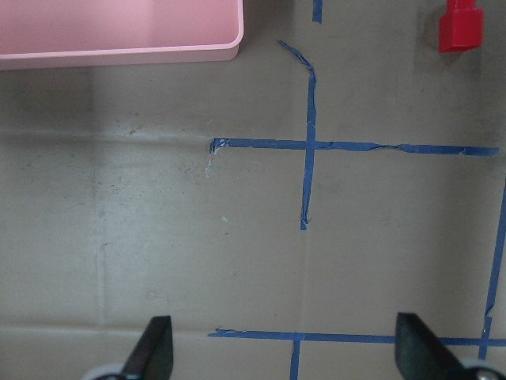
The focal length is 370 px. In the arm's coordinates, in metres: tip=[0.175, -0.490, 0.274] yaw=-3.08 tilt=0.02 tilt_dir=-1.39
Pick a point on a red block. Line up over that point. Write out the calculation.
Red block: at (461, 27)
Going straight down, the gripper lands at: (265, 216)
Error right in the image ≈ 0.206 m
Error up in the image ≈ 0.200 m
Image right, in the arm's axes = (cos(yaw), sin(yaw)) = (cos(-3.08), sin(-3.08)) = (-0.998, -0.062)
Image up, in the arm's axes = (-sin(yaw), cos(yaw)) = (0.062, -0.998)
Move = error right × image right + error up × image up = 0.206 × (-0.998, -0.062) + 0.200 × (0.062, -0.998) = (-0.193, -0.212) m
Target = tip + move = (0.175, -0.490) + (-0.193, -0.212) = (-0.018, -0.702) m
Distance to move = √((-0.193)² + (-0.212)²) = 0.287 m
Lined up before moving (within 0.02 m)? 0.287 ≥ 0.02, so no
